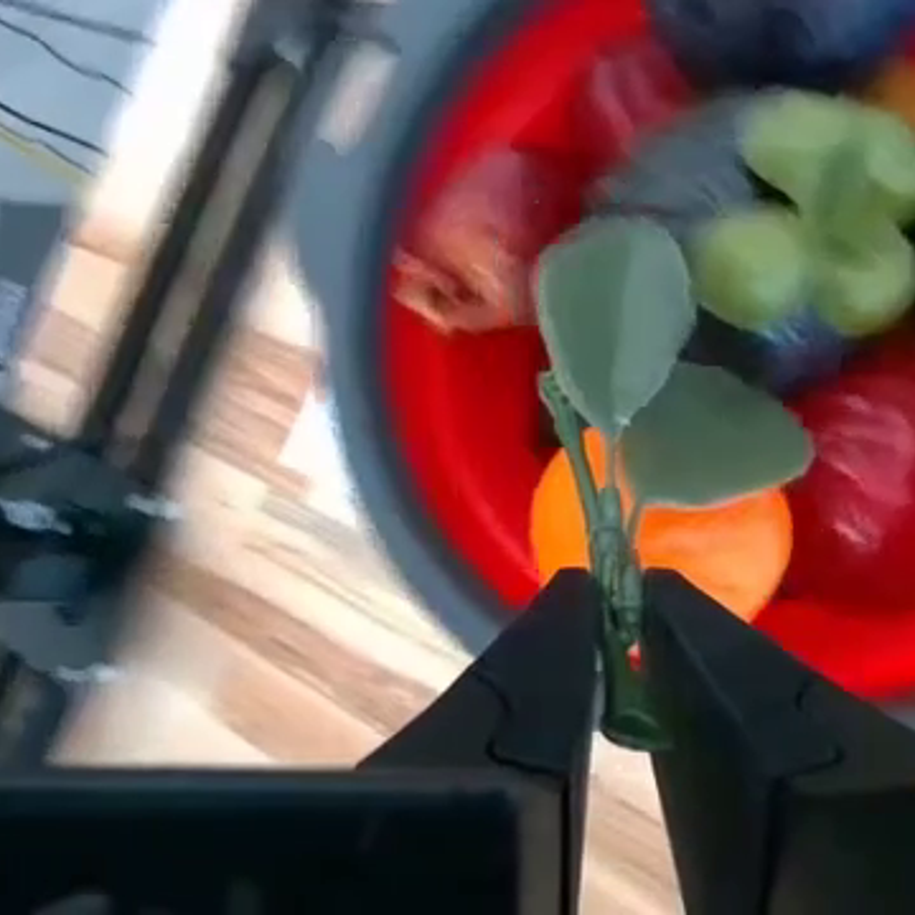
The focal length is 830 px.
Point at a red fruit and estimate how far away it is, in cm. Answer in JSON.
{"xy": [885, 537], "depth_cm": 15.9}
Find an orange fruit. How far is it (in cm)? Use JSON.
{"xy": [723, 545], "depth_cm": 15.3}
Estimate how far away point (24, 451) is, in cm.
51.5
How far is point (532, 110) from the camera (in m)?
0.218
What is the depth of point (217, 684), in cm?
46.7
